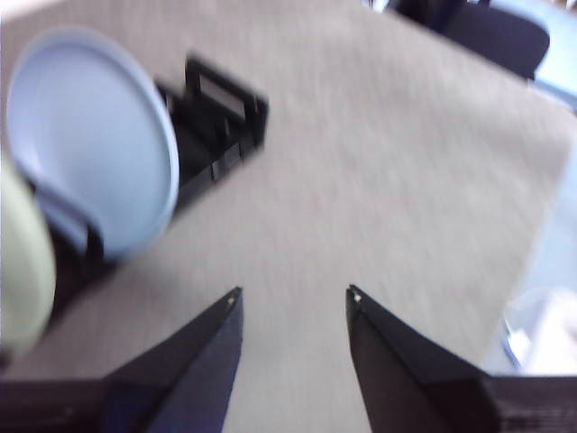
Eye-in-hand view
1. What is the distance that the fingertips are from the green plate at pixel (20,262)?
1) 655 millimetres 2) 268 millimetres 3) 1024 millimetres 4) 419 millimetres
2
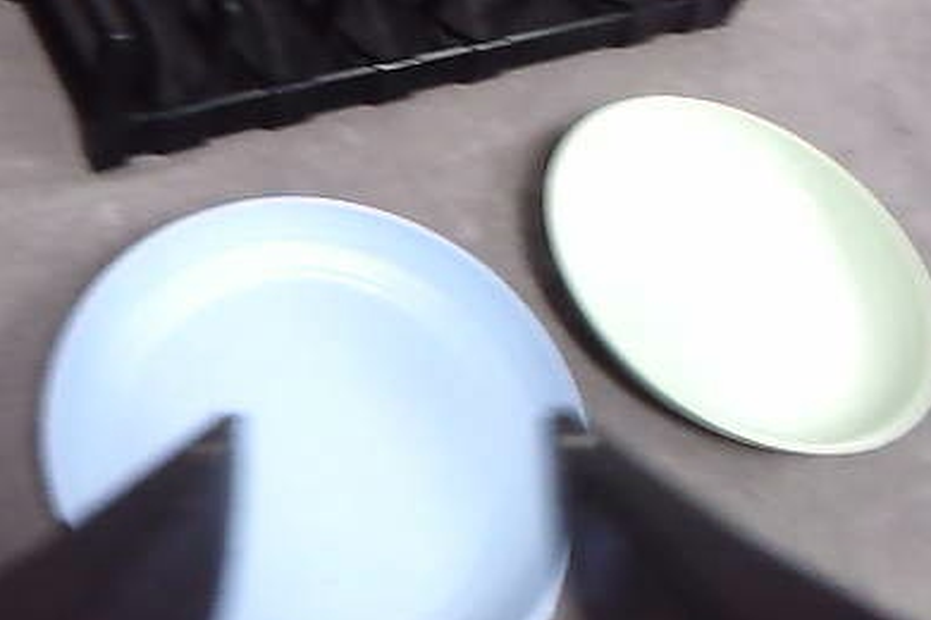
2. What is the distance that the fingertips are from the blue plate at pixel (304,439)?
1) 709 millimetres 2) 282 millimetres 3) 1124 millimetres 4) 447 millimetres
2
